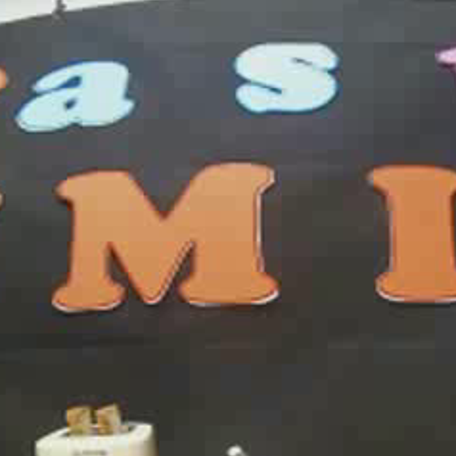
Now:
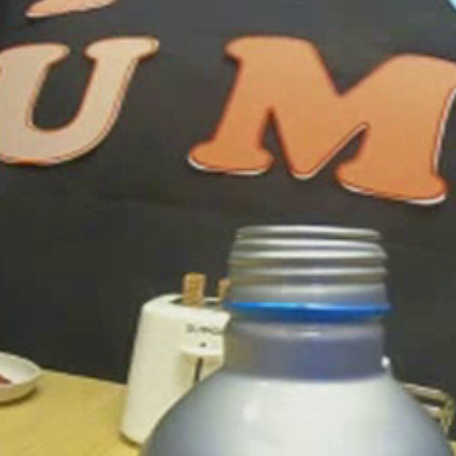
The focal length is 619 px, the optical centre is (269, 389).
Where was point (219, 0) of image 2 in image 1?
[41, 142]
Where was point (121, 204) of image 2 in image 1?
[9, 352]
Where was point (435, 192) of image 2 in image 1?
[268, 290]
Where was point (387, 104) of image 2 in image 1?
[206, 217]
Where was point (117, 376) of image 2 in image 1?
out of view
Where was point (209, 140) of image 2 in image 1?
[66, 283]
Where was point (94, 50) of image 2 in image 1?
out of view
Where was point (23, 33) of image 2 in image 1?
out of view
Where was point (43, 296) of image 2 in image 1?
out of view
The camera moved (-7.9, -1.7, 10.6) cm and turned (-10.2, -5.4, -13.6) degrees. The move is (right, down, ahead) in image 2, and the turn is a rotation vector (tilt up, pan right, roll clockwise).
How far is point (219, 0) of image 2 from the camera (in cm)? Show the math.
In image 1: (41, 142)
Lens distortion: too large to triangulate
Estimated depth ≈ 75.2 cm
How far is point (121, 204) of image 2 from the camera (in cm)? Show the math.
In image 1: (9, 352)
Lens distortion: too large to triangulate
Estimated depth ≈ 84.3 cm
